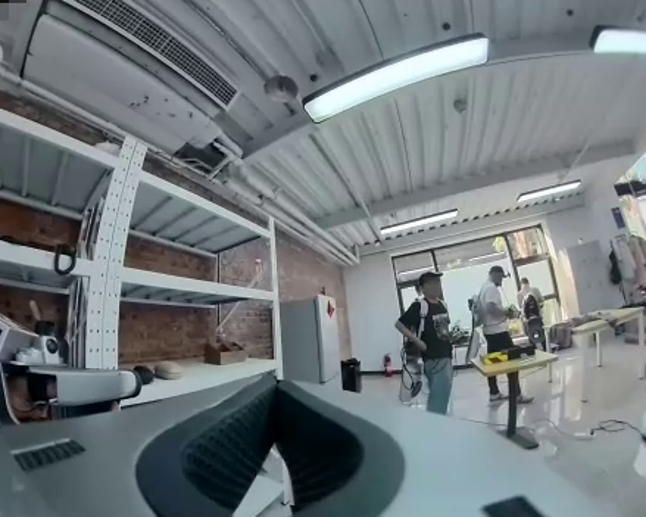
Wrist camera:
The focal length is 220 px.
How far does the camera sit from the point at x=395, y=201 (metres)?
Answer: ~3.089 m
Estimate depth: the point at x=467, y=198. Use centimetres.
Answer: ~341.3 cm
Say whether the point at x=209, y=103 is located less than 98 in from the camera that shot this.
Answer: yes
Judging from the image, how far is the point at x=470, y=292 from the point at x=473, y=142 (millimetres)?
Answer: ~3111 mm
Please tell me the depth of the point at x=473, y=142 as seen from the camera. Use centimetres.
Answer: ~214.4 cm
